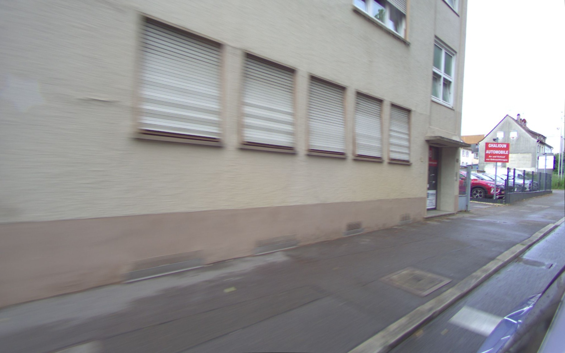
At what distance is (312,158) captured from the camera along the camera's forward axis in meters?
5.48

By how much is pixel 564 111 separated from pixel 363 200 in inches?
1774

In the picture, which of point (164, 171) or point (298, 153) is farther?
point (298, 153)

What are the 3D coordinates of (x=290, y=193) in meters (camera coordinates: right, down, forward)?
(0.21, 0.34, 5.17)

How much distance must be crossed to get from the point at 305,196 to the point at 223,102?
225 centimetres

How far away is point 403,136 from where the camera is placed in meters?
7.72

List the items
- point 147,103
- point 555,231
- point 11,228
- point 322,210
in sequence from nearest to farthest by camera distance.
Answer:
point 11,228, point 147,103, point 322,210, point 555,231

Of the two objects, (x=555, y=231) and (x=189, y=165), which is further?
(x=555, y=231)

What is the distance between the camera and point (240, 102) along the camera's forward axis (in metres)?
4.44

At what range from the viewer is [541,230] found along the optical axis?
755cm

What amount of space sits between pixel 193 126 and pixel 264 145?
1.30m

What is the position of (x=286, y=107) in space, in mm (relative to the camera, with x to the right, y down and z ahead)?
(131, -1090, 5073)

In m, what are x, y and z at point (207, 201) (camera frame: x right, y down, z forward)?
(-1.02, 0.39, 4.14)

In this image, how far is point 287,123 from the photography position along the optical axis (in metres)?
5.06

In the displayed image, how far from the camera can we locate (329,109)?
18.9 ft

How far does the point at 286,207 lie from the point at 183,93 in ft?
8.03

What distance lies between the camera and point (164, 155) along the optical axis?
12.4 feet

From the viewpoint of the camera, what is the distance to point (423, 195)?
854 centimetres

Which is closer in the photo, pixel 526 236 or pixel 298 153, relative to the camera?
pixel 298 153

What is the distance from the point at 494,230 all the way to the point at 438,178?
3.37 meters

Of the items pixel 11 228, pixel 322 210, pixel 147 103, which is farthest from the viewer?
pixel 322 210

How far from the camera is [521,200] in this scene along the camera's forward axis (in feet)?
51.1

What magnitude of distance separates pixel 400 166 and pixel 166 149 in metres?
6.01
